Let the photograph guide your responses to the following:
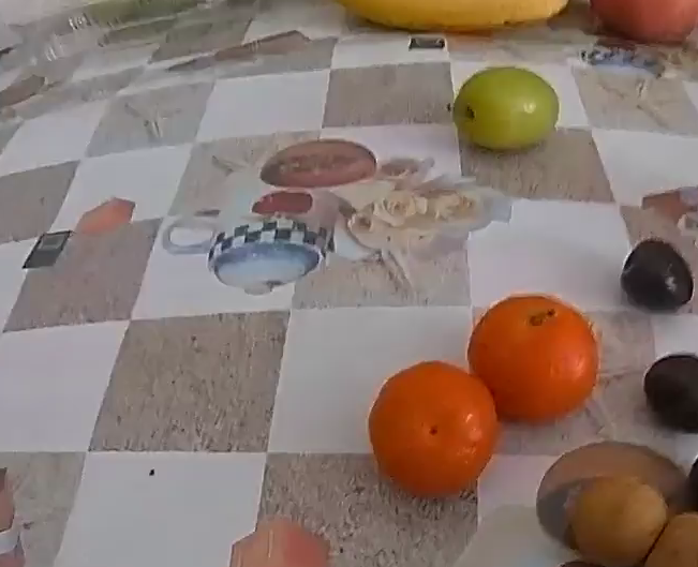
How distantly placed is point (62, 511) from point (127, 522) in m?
0.023

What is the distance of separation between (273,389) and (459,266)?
0.087 meters

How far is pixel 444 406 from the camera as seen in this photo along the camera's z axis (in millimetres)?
172

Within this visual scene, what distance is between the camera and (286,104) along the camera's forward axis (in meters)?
0.333

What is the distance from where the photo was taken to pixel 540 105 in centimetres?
28.3

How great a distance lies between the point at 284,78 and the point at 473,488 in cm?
25.1

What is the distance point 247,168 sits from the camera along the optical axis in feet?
0.971

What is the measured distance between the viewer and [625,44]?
38.7cm

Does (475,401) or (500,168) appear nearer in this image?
(475,401)

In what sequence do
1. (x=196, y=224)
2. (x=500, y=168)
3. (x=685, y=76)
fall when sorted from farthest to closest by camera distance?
(x=685, y=76), (x=500, y=168), (x=196, y=224)

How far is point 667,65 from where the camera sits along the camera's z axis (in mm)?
381

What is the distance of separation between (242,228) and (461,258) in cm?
8.8

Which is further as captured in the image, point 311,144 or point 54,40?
point 54,40

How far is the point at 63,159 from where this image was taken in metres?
0.315

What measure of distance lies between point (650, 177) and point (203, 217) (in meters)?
0.206

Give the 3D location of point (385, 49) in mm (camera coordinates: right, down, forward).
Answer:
(22, -140, 372)

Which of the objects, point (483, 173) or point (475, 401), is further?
point (483, 173)

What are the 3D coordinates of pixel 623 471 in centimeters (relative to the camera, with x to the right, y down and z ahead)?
(8.7, 5.5, 18.9)

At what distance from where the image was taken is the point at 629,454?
0.634 feet

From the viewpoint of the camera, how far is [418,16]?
0.391m

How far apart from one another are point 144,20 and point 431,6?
0.198 m

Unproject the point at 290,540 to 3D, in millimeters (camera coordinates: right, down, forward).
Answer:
(-17, 72, 175)

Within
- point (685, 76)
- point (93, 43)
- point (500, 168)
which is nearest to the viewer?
point (500, 168)
